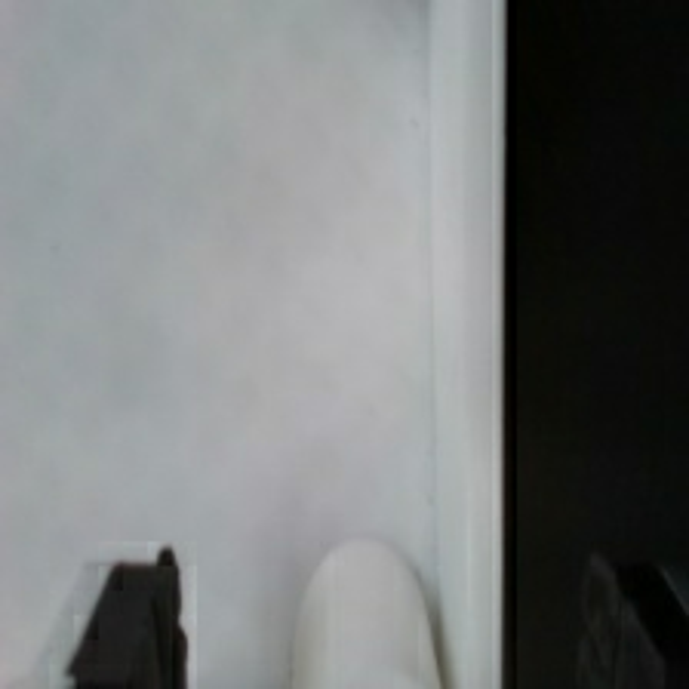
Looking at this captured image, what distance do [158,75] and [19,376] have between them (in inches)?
1.92

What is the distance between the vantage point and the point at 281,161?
102 mm

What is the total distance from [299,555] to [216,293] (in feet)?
0.134

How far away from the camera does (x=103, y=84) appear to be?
0.097 meters

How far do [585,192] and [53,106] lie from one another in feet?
0.372

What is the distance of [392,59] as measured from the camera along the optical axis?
0.100 meters

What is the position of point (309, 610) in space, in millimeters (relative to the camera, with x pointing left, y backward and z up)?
(10, -118, -37)

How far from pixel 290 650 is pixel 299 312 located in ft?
0.162

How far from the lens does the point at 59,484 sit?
0.110 m

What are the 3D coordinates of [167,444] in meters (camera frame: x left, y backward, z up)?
(0.041, -0.111, -0.013)

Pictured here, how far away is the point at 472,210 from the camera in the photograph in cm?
10.4

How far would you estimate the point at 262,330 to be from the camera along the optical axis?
0.108 meters

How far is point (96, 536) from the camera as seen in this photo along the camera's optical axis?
11.3 centimetres

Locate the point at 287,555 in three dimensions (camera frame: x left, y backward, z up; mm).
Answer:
(15, -118, -29)

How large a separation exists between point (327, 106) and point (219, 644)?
77 millimetres

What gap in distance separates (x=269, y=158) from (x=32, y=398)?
60 millimetres

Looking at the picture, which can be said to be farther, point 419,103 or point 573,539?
point 573,539

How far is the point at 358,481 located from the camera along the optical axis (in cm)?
11.6

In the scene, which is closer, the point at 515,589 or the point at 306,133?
the point at 306,133

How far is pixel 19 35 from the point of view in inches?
3.73
